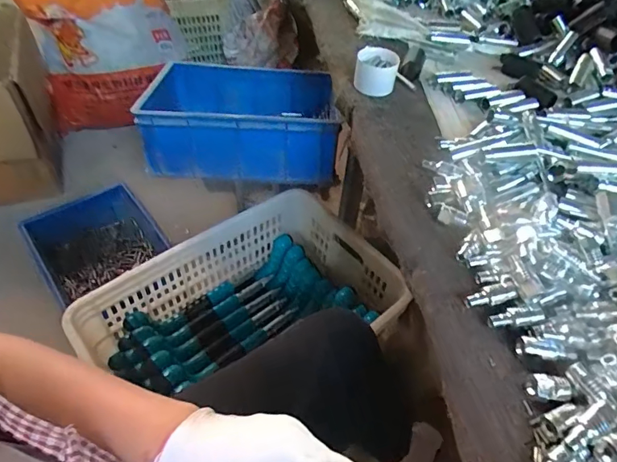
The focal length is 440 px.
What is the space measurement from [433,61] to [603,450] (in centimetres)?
64.7

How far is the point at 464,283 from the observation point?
0.47m

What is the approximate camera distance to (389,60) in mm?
714

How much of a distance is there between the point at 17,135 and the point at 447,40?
100.7cm

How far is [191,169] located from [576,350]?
751 millimetres

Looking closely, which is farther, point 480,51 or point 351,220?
point 351,220

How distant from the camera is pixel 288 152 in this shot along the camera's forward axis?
89.0 cm

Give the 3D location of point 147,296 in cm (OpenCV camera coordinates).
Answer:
(-30.9, 12.7, 85.5)

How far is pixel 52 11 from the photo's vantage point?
1233mm

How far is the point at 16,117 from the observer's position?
3.473 ft

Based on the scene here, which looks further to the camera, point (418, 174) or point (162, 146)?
point (162, 146)

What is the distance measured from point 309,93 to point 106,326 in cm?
65.4

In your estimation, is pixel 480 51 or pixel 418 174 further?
pixel 480 51

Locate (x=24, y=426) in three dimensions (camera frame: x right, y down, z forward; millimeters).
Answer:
(-164, 113, 258)

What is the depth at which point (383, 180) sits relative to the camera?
0.58 metres

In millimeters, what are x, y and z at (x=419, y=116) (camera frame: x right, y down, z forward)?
(169, -174, 673)

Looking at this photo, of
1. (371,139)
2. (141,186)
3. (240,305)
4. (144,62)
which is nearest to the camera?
(371,139)

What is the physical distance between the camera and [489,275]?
46.4 centimetres

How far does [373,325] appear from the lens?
0.78 meters

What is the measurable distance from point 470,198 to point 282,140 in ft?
1.47

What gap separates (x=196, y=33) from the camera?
5.224 feet

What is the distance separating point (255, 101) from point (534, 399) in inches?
34.84

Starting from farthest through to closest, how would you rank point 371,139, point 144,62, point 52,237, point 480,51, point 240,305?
point 144,62 → point 52,237 → point 240,305 → point 480,51 → point 371,139
